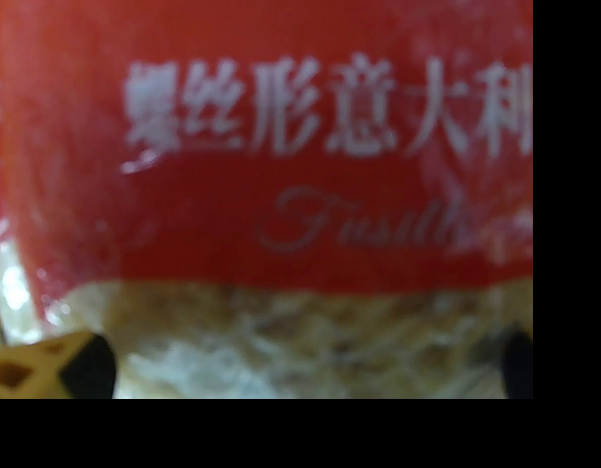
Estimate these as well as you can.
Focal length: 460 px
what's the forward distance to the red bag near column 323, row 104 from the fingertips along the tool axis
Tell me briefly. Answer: 0.005 m in the pointing direction.
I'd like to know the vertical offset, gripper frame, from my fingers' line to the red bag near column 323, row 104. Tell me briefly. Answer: 0.059 m up in the wrist view.
